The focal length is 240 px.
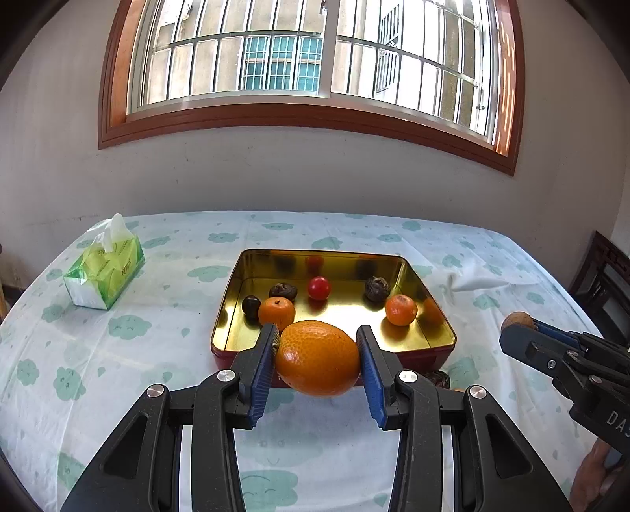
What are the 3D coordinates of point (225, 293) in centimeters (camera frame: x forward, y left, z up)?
(23.8, 9.4, -2.8)

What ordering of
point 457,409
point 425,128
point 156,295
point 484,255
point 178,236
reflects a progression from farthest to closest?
point 425,128
point 484,255
point 178,236
point 156,295
point 457,409

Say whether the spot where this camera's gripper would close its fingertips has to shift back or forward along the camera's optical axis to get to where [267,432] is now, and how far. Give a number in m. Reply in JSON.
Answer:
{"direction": "forward", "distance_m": 0.035}

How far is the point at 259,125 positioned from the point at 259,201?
0.742 ft

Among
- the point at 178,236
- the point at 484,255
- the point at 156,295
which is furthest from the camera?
the point at 484,255

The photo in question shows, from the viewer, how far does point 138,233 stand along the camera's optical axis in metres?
0.44

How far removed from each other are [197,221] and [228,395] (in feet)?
1.71

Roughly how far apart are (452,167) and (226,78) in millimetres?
856

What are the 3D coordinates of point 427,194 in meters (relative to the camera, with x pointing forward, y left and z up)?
(0.715, -0.364, 0.238)

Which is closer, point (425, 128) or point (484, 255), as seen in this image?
point (484, 255)

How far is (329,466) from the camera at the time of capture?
143 millimetres

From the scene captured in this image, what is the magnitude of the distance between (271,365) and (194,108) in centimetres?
70.9

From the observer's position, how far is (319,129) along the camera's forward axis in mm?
593

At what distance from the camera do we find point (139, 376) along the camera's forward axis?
0.18m

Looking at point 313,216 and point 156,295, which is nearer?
point 156,295

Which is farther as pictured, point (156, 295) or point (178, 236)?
point (178, 236)

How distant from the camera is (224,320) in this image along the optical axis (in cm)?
23.1

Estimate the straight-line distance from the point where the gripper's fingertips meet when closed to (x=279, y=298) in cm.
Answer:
14.1

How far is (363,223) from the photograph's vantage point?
574 mm

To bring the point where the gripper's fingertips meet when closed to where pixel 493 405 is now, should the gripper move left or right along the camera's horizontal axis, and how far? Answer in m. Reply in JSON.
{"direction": "right", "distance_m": 0.059}

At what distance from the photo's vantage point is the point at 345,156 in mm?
639

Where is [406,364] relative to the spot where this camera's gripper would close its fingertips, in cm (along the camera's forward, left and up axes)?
(7.0, -8.3, -5.5)

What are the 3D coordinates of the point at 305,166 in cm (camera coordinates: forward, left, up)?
(64.3, 3.2, 28.2)

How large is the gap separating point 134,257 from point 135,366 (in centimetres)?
20.2

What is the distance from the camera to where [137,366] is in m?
0.19

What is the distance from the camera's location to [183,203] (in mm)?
648

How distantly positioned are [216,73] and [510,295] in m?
1.10
